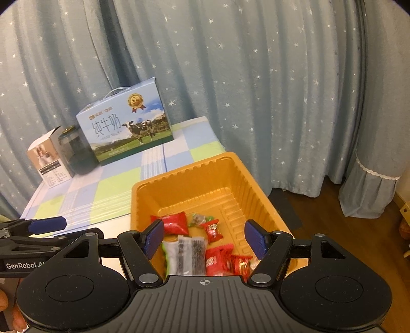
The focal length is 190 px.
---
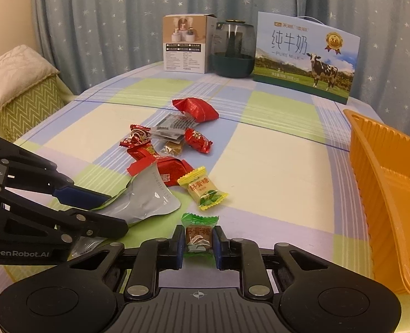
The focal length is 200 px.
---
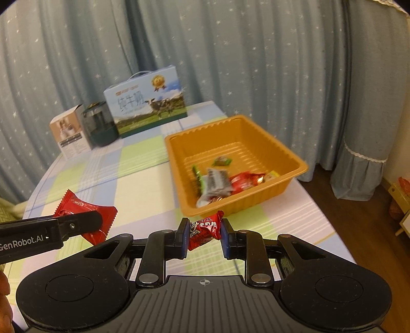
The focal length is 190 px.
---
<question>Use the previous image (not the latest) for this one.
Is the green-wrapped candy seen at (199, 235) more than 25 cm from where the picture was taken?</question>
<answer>nope</answer>
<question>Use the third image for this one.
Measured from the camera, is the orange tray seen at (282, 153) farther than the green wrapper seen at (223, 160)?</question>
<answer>nope</answer>
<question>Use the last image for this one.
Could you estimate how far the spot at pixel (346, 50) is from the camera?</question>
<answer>73.7 cm</answer>
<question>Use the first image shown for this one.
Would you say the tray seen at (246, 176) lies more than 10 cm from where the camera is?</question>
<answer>yep</answer>
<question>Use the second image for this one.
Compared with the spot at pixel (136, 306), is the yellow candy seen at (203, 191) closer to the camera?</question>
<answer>nope</answer>
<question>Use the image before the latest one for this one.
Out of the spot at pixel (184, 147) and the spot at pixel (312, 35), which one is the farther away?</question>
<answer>the spot at pixel (312, 35)</answer>
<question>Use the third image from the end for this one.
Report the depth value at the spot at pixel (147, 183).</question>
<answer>36.8 cm</answer>
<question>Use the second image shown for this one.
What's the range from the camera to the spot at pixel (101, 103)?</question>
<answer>40.7 cm</answer>
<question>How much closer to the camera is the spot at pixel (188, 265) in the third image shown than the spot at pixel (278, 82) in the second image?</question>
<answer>23.2 cm</answer>
